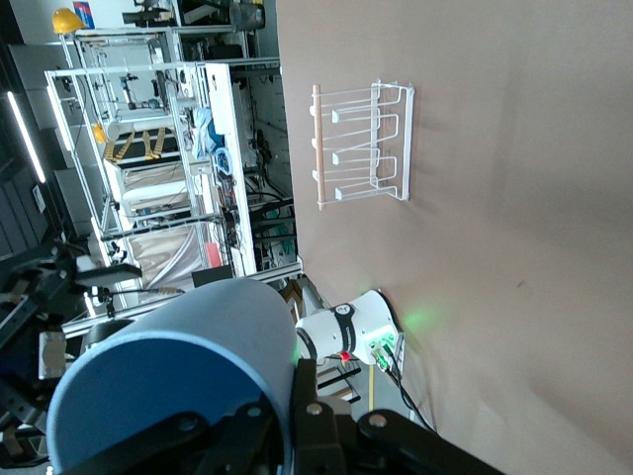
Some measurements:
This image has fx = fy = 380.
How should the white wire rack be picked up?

Gently, by its outer frame

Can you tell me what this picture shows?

A sideways view of a workshop, with a white wire rack on a plain tan surface, a large pale blue cylinder close to the camera, and metal-framed shelving full of equipment behind.

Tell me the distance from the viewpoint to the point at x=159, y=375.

16.9 centimetres.

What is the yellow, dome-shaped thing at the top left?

Helmet

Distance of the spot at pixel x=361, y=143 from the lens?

97.5 centimetres.

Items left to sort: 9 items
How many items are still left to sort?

9 items

